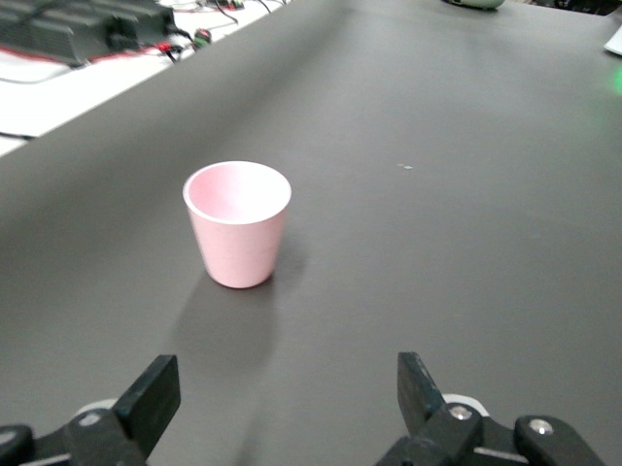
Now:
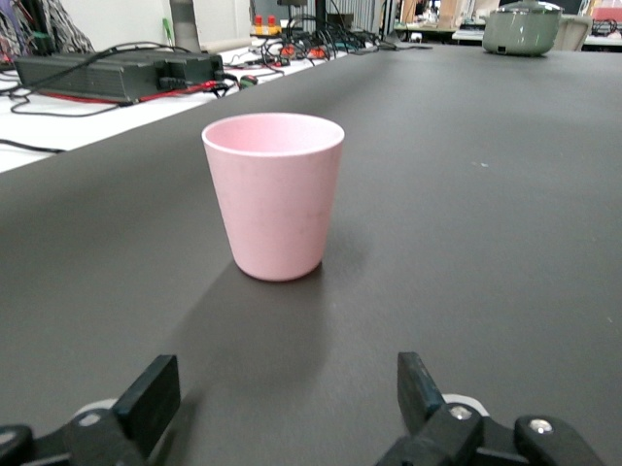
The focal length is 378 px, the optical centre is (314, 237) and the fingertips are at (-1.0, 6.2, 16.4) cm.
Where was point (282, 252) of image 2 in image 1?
[244, 272]
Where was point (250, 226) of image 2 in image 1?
[221, 259]
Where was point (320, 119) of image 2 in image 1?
[273, 171]
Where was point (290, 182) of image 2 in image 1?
[250, 236]
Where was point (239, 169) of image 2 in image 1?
[215, 229]
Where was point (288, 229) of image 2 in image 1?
[248, 260]
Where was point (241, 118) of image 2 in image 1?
[212, 172]
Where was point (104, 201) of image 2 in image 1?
[88, 206]
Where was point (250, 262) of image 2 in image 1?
[220, 277]
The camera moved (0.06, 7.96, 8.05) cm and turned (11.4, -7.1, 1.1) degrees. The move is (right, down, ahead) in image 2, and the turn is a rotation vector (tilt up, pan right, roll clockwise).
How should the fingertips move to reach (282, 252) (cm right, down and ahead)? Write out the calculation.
In image 1: (244, 272)
Lens distortion: small
With the camera's turn undone = (244, 272) rotated by (-11.4, 7.1, -1.1) degrees = (291, 350)
Parallax in y = 350 - 252 = 98 px
Pixels from centre = 350 - 237 = 113 px
Depth = (focal length × move down - pixels from centre × move ahead) / parallax = (378 × 7.96 - 113 × 8.05) / 98 = (3008.88 - 909.65) / 98 = 2099.23 / 98 = 21.4 cm
Right of the camera = (x - centre x) × depth / focal length = (282 - 314) × 21.4 / 378 = -1.8 cm
Down from the camera = (y - centre y) × depth / focal length = (252 - 237) × 21.4 / 378 = 0.8 cm
Offset = (right, down, depth) - fingertips = (-1.8, 0.8, 21.4) - (-1.0, 6.2, 16.4) = (-0.8, -5.4, 5.0) cm
Between the fingers? no
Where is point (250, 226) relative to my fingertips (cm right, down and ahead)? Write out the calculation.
In image 1: (221, 259)
Lens distortion: small
With the camera's turn undone = (221, 259) rotated by (-11.4, 7.1, -1.1) degrees = (269, 336)
Parallax in y = 336 - 226 = 110 px
Pixels from centre = 336 - 237 = 99 px
Depth = (focal length × move down - pixels from centre × move ahead) / parallax = (378 × 7.96 - 99 × 8.05) / 110 = (3008.88 - 796.95) / 110 = 2211.93 / 110 = 20.1 cm
Right of the camera = (x - centre x) × depth / focal length = (250 - 314) × 20.1 / 378 = -3.4 cm
Down from the camera = (y - centre y) × depth / focal length = (226 - 237) × 20.1 / 378 = -0.6 cm
Offset = (right, down, depth) - fingertips = (-3.4, -0.6, 20.1) - (-1.0, 6.2, 16.4) = (-2.4, -6.8, 3.7) cm
Between the fingers? no
